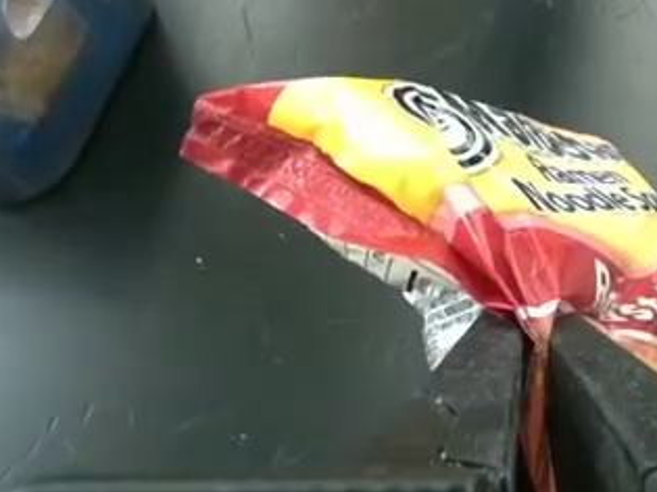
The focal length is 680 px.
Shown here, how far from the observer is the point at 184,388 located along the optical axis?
0.23 metres

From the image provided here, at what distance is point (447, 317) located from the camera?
0.11 meters

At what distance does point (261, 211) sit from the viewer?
0.26m

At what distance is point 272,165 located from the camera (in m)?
0.12

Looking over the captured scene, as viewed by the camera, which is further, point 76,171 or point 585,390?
point 76,171

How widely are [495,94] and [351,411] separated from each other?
0.441 feet

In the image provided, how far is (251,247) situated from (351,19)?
115 mm

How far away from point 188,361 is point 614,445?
188 millimetres

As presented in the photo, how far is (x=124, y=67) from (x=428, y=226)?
23.4cm

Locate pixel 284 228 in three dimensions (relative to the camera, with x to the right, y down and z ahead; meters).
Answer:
(-0.015, -0.007, 0.252)

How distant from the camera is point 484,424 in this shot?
0.215ft

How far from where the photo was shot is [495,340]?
0.09 meters

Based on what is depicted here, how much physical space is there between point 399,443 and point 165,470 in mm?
172

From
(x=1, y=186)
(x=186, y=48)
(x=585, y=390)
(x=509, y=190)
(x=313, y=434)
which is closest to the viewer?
(x=585, y=390)

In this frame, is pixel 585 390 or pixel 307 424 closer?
pixel 585 390

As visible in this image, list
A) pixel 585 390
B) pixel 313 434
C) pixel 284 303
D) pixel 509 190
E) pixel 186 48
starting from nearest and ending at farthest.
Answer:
pixel 585 390, pixel 509 190, pixel 313 434, pixel 284 303, pixel 186 48

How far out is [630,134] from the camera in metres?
0.24

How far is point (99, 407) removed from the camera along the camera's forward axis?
23.4cm

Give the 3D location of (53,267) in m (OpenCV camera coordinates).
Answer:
(-0.095, 0.007, 0.264)

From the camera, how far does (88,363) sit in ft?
0.80

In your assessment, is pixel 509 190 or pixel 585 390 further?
pixel 509 190

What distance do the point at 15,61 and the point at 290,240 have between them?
0.359 feet

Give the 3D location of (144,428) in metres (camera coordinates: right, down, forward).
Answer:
(-0.055, 0.056, 0.227)
